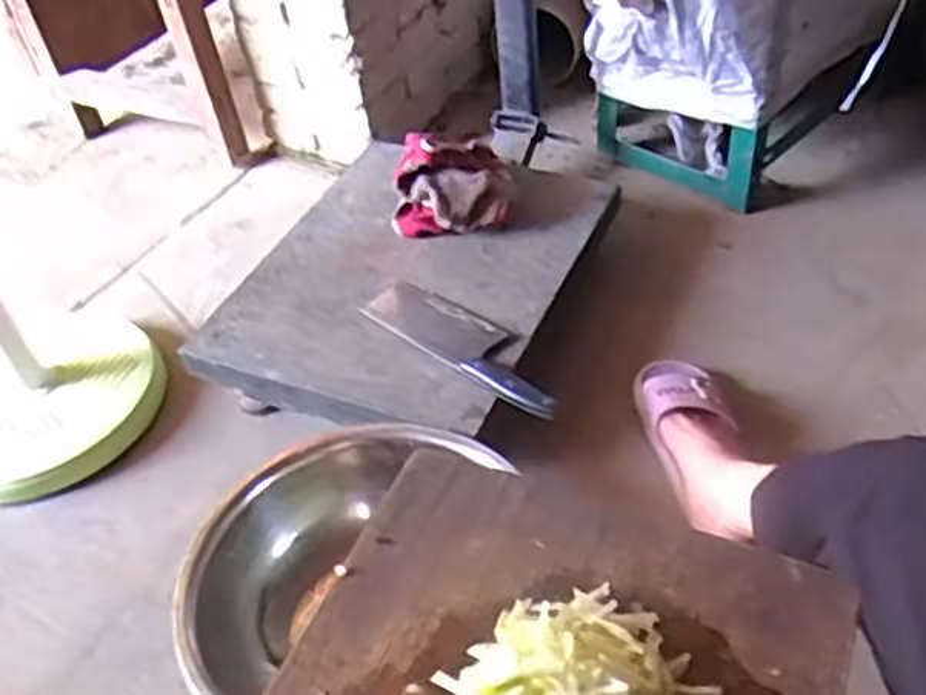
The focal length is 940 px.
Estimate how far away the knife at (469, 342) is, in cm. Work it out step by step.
Edges: (372, 298), (554, 408)
Real size parallel to the image plane ≈ 25.4 cm
Size in pixels = sqrt((554 - 372)^2 + (408 - 298)^2) = 213 px
Distance = focal length * real size / size in pixels = 940 * 25.4 / 213 = 112.1 cm
